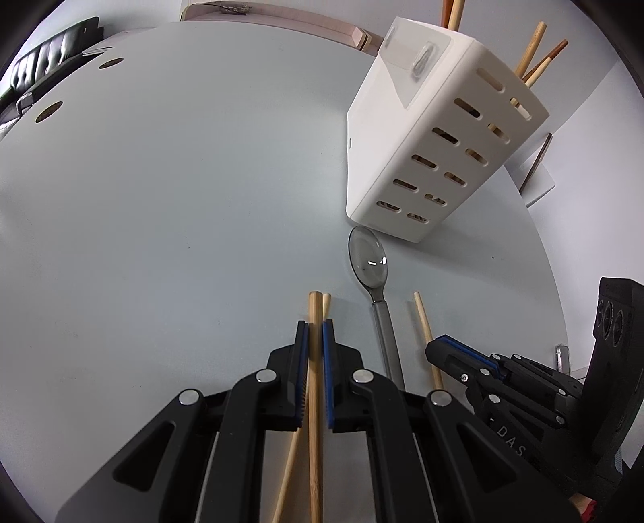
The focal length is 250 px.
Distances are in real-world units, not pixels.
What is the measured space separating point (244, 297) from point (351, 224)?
0.105 metres

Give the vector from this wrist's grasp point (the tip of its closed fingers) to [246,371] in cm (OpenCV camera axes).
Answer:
(-4.1, 2.3, -0.2)

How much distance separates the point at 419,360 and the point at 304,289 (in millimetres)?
102

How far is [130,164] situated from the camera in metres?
0.153

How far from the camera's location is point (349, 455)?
0.388ft

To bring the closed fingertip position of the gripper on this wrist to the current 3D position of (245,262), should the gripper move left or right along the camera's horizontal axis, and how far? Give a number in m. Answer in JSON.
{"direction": "left", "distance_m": 0.048}

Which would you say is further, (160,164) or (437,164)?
(160,164)

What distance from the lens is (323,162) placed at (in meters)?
0.223

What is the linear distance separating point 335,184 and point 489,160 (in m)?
0.135

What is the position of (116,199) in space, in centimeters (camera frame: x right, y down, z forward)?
(-15.7, -5.4, 13.8)

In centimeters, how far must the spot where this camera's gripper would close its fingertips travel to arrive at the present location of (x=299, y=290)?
3.9

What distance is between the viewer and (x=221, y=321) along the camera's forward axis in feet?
0.443

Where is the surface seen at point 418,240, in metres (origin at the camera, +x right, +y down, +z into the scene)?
(0.084, -0.025, 0.196)

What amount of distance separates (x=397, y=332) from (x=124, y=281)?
0.192 meters

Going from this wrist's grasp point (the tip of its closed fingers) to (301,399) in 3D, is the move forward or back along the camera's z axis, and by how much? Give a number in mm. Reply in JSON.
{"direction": "back", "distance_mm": 58}

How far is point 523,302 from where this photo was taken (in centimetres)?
26.2

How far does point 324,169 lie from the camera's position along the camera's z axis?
21.9 centimetres

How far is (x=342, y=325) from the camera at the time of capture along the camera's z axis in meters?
0.160

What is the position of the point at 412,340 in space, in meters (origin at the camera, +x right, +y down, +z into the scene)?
(0.071, 0.054, 0.173)

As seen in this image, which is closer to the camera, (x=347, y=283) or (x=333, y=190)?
(x=347, y=283)

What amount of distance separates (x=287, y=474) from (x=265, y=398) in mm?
80

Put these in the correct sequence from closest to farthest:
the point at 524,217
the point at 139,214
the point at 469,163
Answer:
the point at 469,163
the point at 139,214
the point at 524,217

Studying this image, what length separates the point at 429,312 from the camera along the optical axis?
190 millimetres

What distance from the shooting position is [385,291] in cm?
18.3

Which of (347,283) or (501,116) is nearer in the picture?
(501,116)

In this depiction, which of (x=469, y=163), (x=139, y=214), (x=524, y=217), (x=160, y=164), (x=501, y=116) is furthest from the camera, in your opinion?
(x=524, y=217)

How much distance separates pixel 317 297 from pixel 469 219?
10.02 inches
